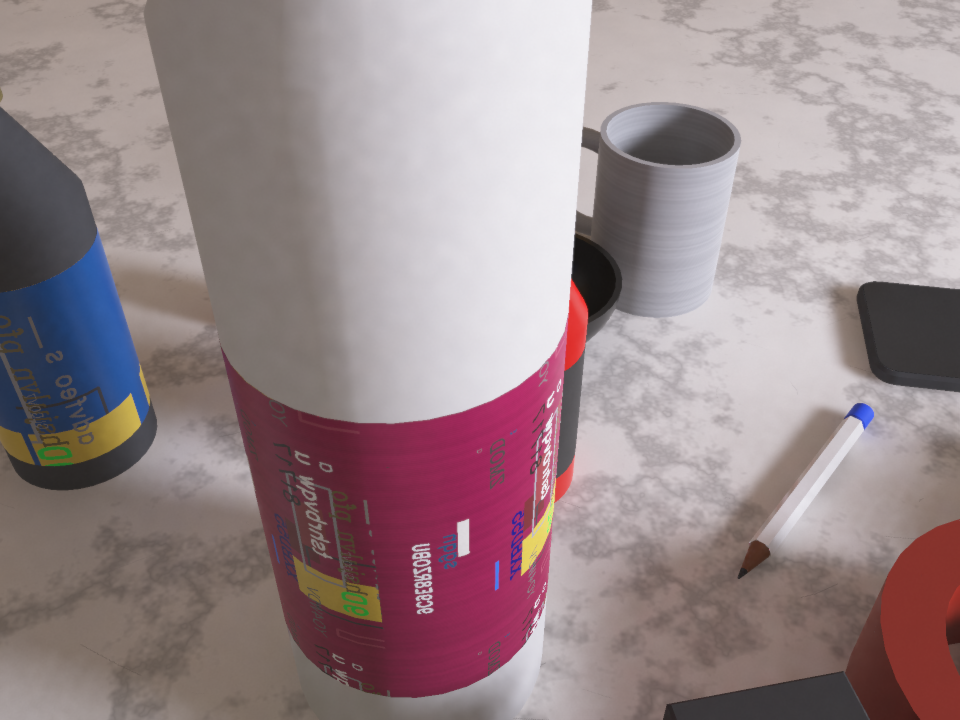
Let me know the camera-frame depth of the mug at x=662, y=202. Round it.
44 cm.
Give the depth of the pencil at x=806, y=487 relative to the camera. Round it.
39 cm.
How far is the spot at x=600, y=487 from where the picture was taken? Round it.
40 cm.
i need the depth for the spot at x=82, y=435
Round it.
38 cm.
